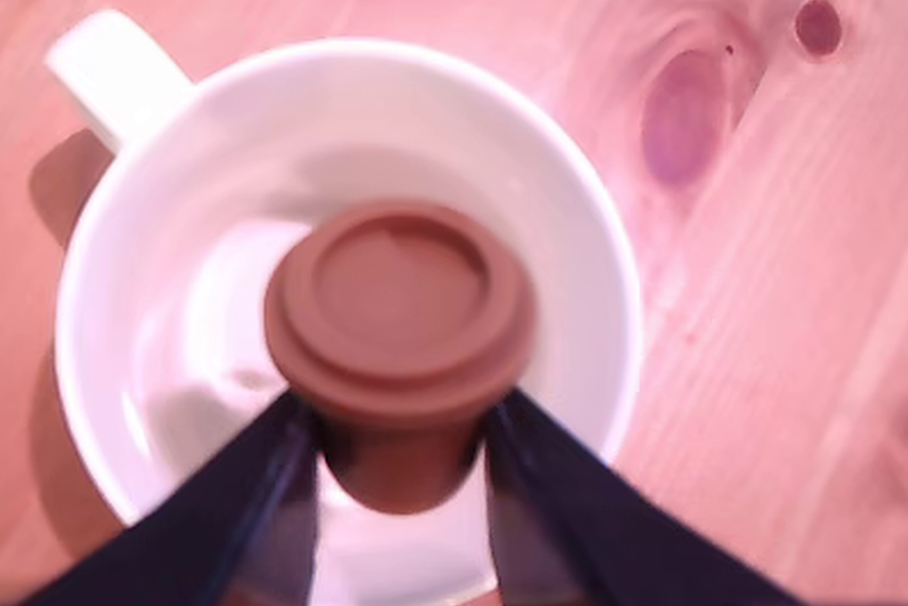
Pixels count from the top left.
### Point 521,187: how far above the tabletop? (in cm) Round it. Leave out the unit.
7

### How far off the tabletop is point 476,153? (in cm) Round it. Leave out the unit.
7

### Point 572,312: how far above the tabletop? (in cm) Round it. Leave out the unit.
7

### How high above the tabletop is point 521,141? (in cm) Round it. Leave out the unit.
8

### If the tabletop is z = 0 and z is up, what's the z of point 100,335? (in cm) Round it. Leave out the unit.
7

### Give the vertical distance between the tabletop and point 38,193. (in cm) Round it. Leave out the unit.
0

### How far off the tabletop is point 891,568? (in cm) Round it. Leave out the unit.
0

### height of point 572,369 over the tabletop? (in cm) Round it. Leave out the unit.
7

